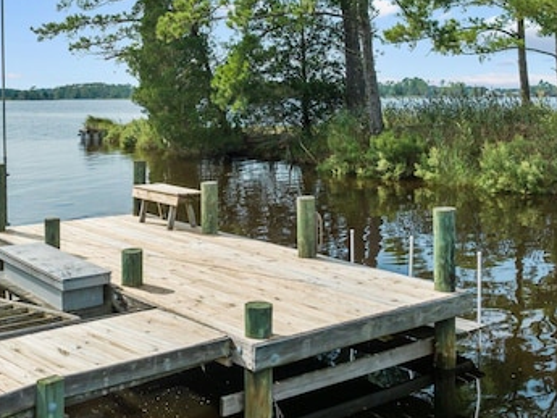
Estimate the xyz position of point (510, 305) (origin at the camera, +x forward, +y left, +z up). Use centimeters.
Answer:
(963, -289, -120)

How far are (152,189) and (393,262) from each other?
158 inches

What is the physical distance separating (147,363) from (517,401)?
137 inches

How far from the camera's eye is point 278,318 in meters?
6.57

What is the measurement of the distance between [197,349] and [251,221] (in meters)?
9.43

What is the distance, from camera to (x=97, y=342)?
578 centimetres

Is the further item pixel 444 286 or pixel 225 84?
pixel 225 84

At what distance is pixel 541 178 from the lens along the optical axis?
17629mm

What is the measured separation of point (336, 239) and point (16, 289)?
274 inches

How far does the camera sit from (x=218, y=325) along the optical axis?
6.26 metres

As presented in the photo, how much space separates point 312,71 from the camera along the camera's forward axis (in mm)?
27699

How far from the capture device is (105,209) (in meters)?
16.6

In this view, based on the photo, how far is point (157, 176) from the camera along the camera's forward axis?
2277 centimetres

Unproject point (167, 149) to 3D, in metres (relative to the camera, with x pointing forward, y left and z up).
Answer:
(29.56, 4.65, 2.48)

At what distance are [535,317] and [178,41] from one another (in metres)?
21.9

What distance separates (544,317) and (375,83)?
13.9 m

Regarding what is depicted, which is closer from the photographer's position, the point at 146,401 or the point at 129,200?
the point at 146,401

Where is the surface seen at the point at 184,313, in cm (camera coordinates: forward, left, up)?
(663, 86, -96)

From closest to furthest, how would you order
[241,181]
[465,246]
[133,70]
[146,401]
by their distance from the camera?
[146,401]
[465,246]
[241,181]
[133,70]

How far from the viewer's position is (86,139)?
36.1 metres

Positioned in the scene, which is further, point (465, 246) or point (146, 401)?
point (465, 246)

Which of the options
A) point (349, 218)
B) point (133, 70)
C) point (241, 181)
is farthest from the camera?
point (133, 70)

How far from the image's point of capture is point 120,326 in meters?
6.24
